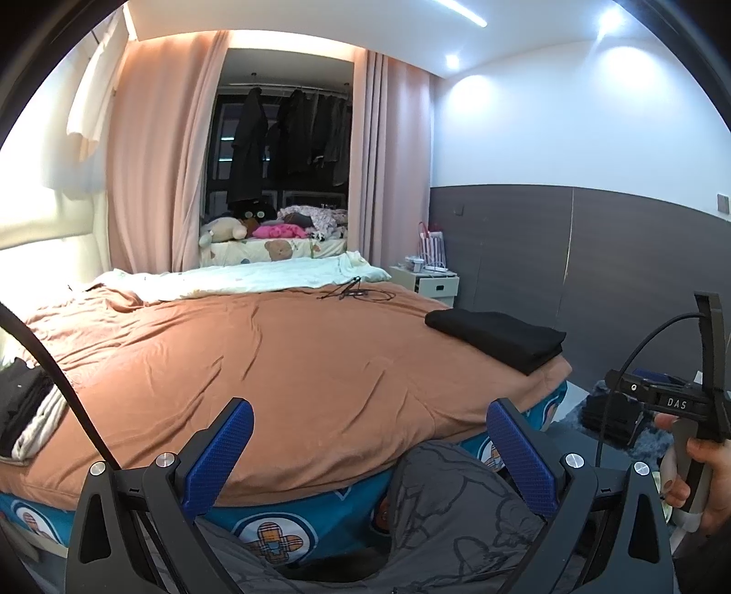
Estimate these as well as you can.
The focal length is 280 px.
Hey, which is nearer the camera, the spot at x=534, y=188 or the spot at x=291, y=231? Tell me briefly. Looks like the spot at x=534, y=188.
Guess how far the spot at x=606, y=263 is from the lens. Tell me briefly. It's about 3.7 feet away.
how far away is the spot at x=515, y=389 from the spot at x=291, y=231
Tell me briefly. roughly 6.2 feet
